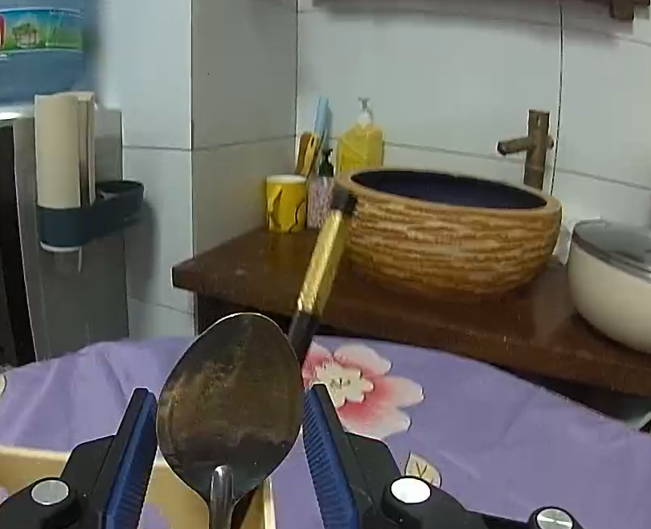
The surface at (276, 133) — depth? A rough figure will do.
104 centimeters
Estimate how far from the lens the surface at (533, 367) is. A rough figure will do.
59 centimeters
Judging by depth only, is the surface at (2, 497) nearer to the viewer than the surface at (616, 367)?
Yes
